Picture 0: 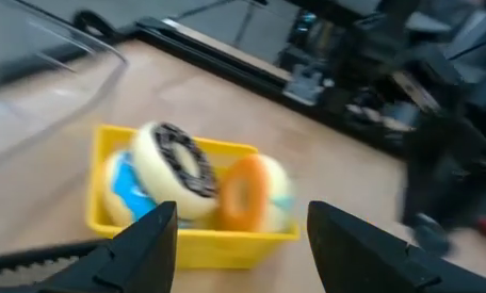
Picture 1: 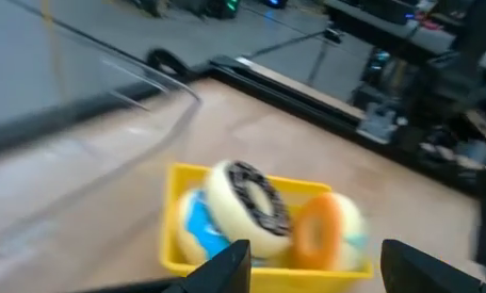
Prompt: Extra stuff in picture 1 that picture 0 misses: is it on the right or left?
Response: left

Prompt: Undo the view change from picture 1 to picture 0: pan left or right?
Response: left

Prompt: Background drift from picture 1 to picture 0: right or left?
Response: left

